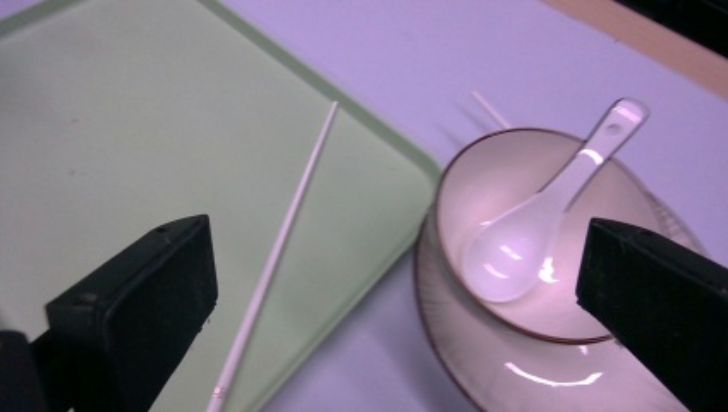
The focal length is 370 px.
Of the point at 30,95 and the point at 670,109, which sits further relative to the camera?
the point at 670,109

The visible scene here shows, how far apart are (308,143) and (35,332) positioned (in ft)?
0.667

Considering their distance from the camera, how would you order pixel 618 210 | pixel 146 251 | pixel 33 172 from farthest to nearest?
pixel 33 172 > pixel 618 210 > pixel 146 251

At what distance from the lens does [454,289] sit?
21.0 centimetres

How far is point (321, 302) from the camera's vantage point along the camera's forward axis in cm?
22.9

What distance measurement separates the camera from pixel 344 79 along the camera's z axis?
0.317m

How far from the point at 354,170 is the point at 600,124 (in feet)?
0.504

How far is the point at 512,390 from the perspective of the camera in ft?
0.629

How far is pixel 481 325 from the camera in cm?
20.5

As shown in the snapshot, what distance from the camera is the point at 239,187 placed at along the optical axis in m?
0.263

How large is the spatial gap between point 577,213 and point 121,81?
35.1cm

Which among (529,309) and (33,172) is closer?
(529,309)

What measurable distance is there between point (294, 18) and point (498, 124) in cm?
21.2

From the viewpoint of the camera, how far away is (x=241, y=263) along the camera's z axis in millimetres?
238

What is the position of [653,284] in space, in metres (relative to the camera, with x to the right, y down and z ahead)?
(0.056, 0.015, 0.071)

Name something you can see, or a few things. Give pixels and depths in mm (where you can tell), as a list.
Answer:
- white spoon (536, 213): 212 mm
- bowl (582, 273)
- green tray (129, 129): 282 mm
- saucer (515, 368): 199 mm

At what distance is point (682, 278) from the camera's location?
6.5 cm

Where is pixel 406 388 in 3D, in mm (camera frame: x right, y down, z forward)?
(24, 104, 211)
